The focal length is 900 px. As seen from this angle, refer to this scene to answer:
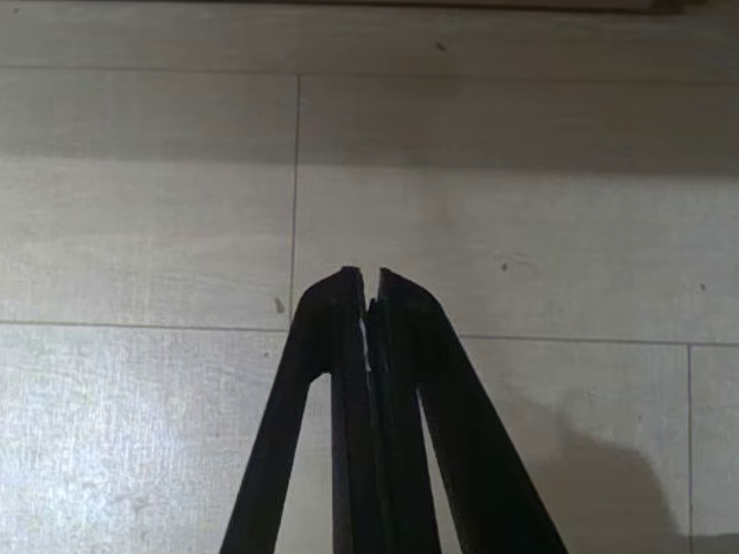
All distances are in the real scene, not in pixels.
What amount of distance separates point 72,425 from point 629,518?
1.309 feet

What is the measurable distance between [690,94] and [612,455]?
0.273 m

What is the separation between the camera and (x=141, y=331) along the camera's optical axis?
25.13 inches

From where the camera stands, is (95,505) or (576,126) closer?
(95,505)

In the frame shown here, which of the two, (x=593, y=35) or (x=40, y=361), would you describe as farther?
(x=593, y=35)

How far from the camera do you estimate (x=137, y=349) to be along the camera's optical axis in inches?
25.02

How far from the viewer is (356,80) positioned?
2.237 ft

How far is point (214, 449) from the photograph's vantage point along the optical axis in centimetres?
62.7

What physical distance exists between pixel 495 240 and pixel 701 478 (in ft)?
0.726

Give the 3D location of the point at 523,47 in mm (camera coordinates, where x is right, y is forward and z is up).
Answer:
(113, 695, 170)

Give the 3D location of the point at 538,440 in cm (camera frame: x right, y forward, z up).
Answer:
(11.9, 64.3, -11.6)

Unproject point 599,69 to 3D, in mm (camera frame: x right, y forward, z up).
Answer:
(169, 695, 153)

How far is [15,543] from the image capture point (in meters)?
0.604

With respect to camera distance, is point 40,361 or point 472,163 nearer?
point 40,361

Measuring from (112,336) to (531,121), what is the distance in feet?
1.132

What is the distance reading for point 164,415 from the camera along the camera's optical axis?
62.8 cm

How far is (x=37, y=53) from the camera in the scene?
2.199ft

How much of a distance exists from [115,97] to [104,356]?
194 millimetres

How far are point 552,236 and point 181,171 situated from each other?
0.275 metres

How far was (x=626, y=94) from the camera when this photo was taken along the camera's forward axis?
2.273 feet

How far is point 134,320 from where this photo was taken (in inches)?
25.17
